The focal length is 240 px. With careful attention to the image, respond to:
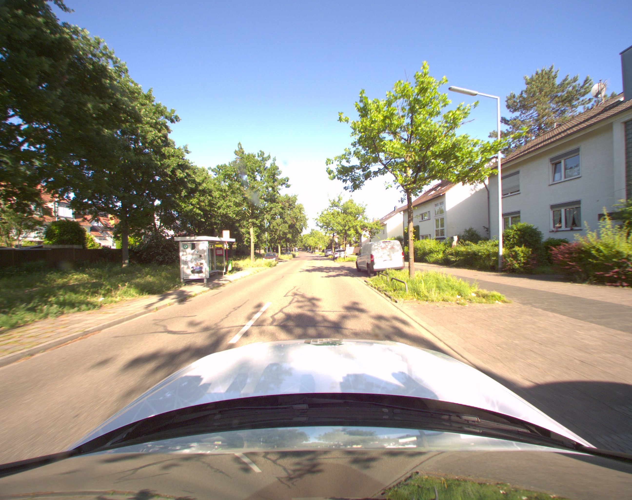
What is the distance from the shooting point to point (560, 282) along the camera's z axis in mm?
8058

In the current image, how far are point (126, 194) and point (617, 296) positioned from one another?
23.4 meters

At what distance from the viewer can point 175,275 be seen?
42.5 feet

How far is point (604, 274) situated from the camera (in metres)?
7.35

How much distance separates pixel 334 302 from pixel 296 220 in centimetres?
3773

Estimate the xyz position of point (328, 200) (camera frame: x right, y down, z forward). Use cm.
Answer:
(100, -573, 2870)

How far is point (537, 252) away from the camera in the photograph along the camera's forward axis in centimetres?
1188

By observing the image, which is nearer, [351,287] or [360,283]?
[351,287]

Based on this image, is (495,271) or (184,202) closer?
(495,271)

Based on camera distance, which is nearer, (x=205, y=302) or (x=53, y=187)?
(x=205, y=302)

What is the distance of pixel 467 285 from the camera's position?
742 cm

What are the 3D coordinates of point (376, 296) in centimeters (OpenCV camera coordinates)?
(178, 153, 758)

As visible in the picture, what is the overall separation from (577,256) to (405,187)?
6155 mm

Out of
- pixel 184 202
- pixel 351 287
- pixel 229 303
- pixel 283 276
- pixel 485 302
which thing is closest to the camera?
pixel 485 302

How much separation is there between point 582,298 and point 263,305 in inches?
314

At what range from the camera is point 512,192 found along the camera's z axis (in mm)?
18941

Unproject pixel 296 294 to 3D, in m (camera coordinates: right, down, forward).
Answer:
(-0.84, 1.57, 8.21)

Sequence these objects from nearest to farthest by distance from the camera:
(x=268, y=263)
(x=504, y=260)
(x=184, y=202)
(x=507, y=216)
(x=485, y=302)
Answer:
(x=485, y=302) → (x=504, y=260) → (x=507, y=216) → (x=184, y=202) → (x=268, y=263)

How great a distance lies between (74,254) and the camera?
1903cm

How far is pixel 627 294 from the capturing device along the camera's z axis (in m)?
5.80

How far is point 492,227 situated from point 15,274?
32.5 metres

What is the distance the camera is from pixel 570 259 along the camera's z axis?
8197mm

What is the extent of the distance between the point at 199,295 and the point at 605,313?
11544 millimetres
